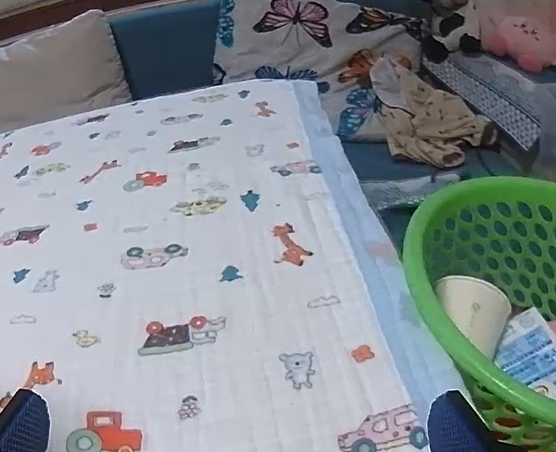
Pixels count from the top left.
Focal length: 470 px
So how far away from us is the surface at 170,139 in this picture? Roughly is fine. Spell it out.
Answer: fifty-five centimetres
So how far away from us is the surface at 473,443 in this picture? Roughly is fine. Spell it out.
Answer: nine centimetres
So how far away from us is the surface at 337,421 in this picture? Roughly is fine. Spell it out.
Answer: twenty-three centimetres
